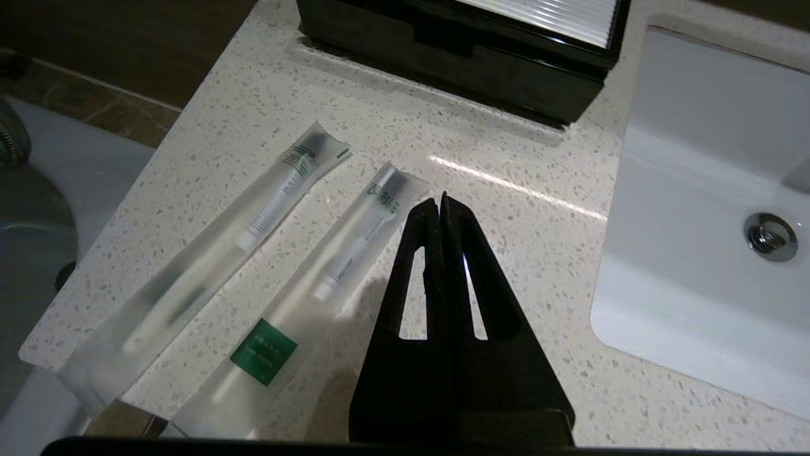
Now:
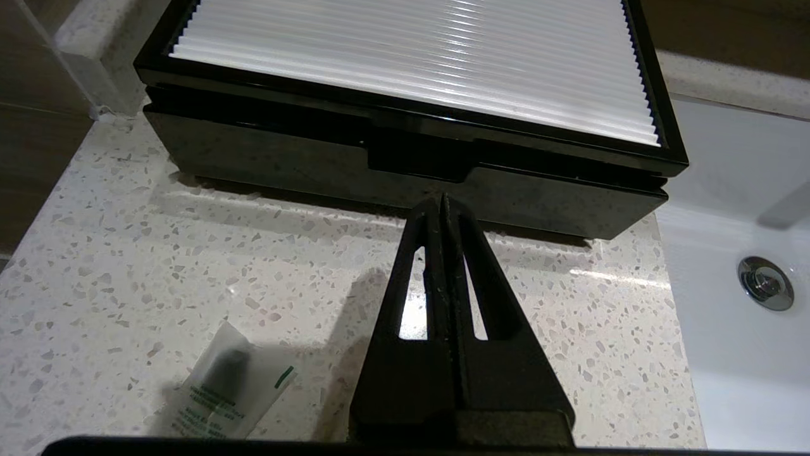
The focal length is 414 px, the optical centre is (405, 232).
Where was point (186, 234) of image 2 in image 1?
[302, 73]
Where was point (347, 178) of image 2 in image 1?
[401, 49]
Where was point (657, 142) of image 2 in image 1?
[604, 45]
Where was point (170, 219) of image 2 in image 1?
[294, 63]
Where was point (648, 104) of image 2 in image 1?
[613, 16]
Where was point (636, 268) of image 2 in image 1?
[595, 151]
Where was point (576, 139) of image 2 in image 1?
[542, 33]
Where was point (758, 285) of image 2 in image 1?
[762, 238]
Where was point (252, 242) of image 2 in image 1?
[339, 85]
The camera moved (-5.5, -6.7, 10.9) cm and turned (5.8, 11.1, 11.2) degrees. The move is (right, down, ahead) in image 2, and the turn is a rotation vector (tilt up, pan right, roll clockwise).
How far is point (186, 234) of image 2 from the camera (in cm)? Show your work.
Same point in image 1: (302, 73)
Lens distortion: small
Corrected for the turn = (302, 73) rotated by (-5.8, -11.1, -11.2) degrees = (190, 141)
Parallax in y = 141 - 234 = -93 px
Pixels from centre = 141 - 232 = -91 px
Depth = (focal length * move down - pixels from centre * move ahead) / parallax = (414 * (-6.7) - (-91) * 10.9) / (-93) = (-2773.8 - (-991.9)) / (-93) = -1781.9 / (-93) = 19.2 cm
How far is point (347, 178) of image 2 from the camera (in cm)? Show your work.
Same point in image 1: (401, 49)
Lens distortion: small
Corrected for the turn = (401, 49) rotated by (-5.8, -11.1, -11.2) degrees = (290, 105)
Parallax in y = 105 - 178 = -73 px
Pixels from centre = 105 - 232 = -127 px
Depth = (focal length * move down - pixels from centre * move ahead) / parallax = (414 * (-6.7) - (-127) * 10.9) / (-73) = (-2773.8 - (-1384.3)) / (-73) = -1389.5 / (-73) = 19.0 cm
